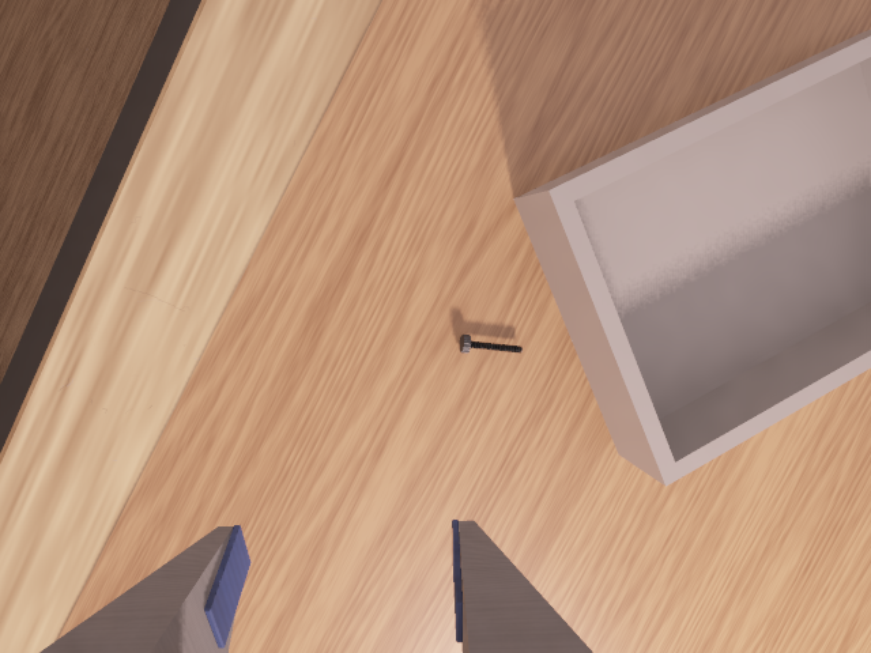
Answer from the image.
Prompt: To aim at the tray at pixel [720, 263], where should the TCP go, across and up or down?
Options: 14.2 cm left and 0.8 cm up | 14.2 cm right and 0.8 cm up
Response: 14.2 cm right and 0.8 cm up

Prompt: gripper axis vs the bolt: inside 2 cm?
Options: Yes | No
Response: No

Prompt: Identify whether the spot at pixel [780, 357] is left or right of the gripper in the image.
Options: right | left
Response: right

Prompt: The spot at pixel [715, 340] closer than 40 cm to the fingertips?
Options: Yes | No
Response: Yes

